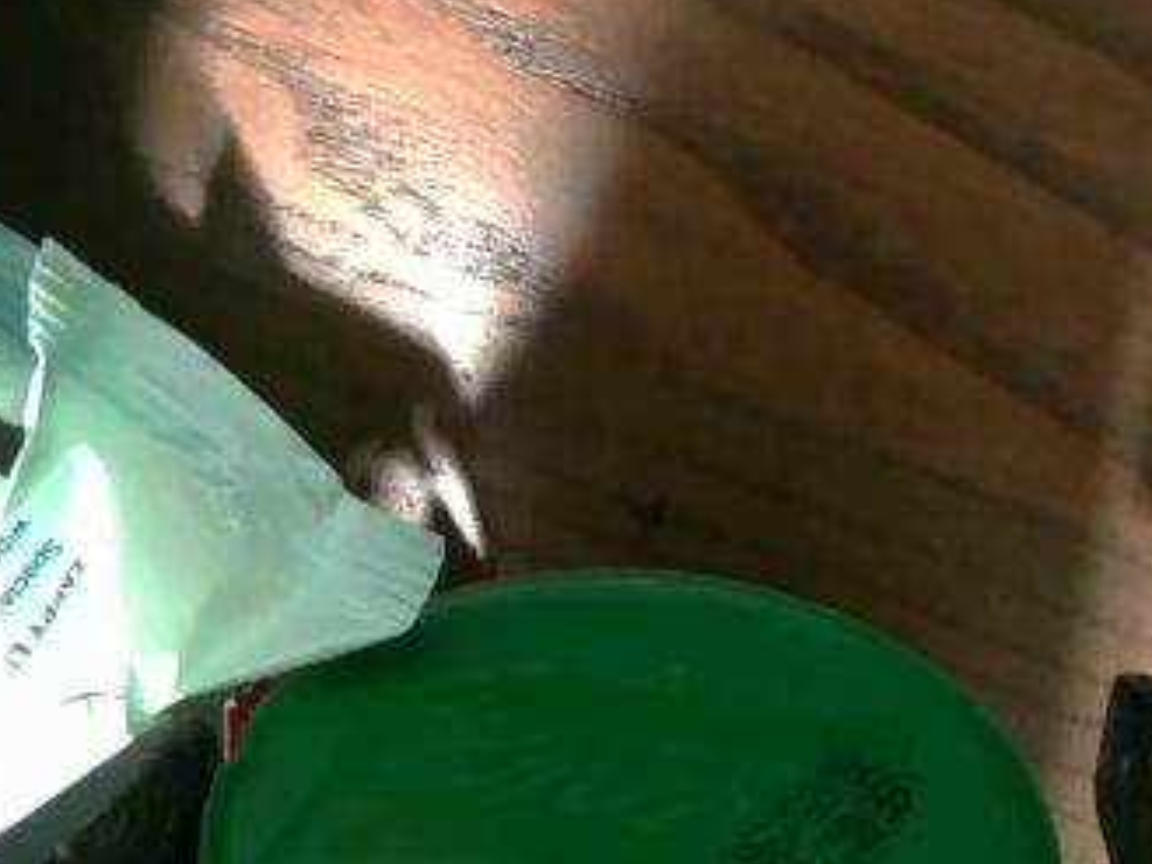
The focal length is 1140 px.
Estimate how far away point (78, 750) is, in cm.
9.8
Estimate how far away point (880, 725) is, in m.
0.092
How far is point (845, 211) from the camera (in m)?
0.109
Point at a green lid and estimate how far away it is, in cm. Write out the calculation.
Pixel: (635, 799)
Opposite edges: (215, 792), (1038, 792)
Size in the image = 1038 − 215 = 823 px
Actual size ≈ 6.3 cm
Distance = focal length × actual size ÷ size in the image = 1140 × 6.3 ÷ 823 = 8.7 cm
